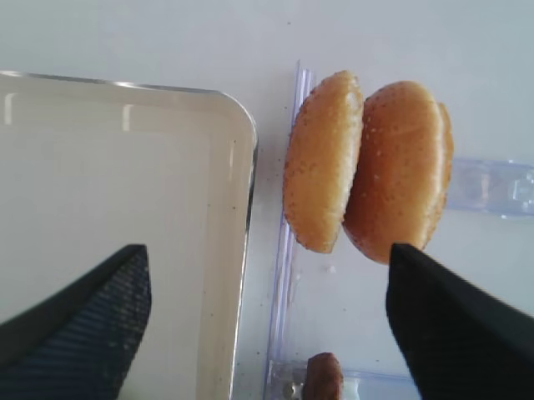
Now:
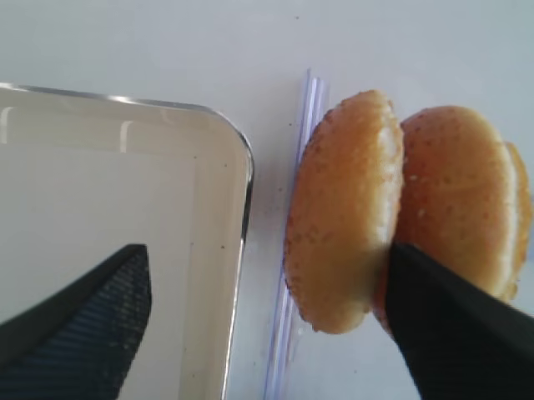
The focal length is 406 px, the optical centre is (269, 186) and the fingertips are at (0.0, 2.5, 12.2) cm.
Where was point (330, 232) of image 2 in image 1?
[314, 163]
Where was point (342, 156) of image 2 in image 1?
[321, 112]
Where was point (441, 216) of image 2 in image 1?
[392, 152]
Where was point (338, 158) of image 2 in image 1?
[318, 114]
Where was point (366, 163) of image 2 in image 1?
[337, 115]
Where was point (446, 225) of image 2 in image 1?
[395, 157]
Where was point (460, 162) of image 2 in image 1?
[405, 115]
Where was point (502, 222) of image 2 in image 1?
[433, 152]
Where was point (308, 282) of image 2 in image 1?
[300, 205]
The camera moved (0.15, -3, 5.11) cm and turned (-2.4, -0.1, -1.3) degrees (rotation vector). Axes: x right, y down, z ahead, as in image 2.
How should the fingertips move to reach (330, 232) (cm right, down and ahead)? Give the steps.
Same point in image 1: (314, 163)
Lens distortion: small
Without the rotation = (314, 163) rotated by (2.4, 0.1, 1.3) degrees = (316, 147)
Disparity in y = 147 - 232 = -85 px
Pixels from centre = 147 - 186 = -39 px
Depth = (focal length * move down - pixels from centre * move ahead) / disparity = (406 * (-3) - (-39) * 5.11) / (-85) = (-1218 - (-199.29)) / (-85) = -1018.71 / (-85) = 12.0 cm
Right of the camera = (x - centre x) * depth / focal length = (330 - 269) * 12.0 / 406 = 1.8 cm
Down from the camera = (y - centre y) * depth / focal length = (232 - 186) * 12.0 / 406 = 1.4 cm
Offset = (right, down, depth) - fingertips = (1.8, 1.4, 12.0) - (0.0, 2.5, 12.2) = (1.8, -1.1, -0.2) cm
Between the fingers? maybe
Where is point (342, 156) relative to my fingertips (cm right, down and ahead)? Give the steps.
Same point in image 1: (321, 112)
Lens distortion: small
Without the rotation = (321, 112) rotated by (2.4, 0.1, 1.3) degrees = (324, 95)
Disparity in y = 95 - 156 = -61 px
Pixels from centre = 95 - 186 = -91 px
Depth = (focal length * move down - pixels from centre * move ahead) / disparity = (406 * (-3) - (-91) * 5.11) / (-61) = (-1218 - (-465.01)) / (-61) = -752.99 / (-61) = 12.3 cm
Right of the camera = (x - centre x) * depth / focal length = (342 - 269) * 12.3 / 406 = 2.2 cm
Down from the camera = (y - centre y) * depth / focal length = (156 - 186) * 12.3 / 406 = -0.9 cm
Offset = (right, down, depth) - fingertips = (2.2, -0.9, 12.3) - (0.0, 2.5, 12.2) = (2.2, -3.4, 0.1) cm
Between the fingers? no
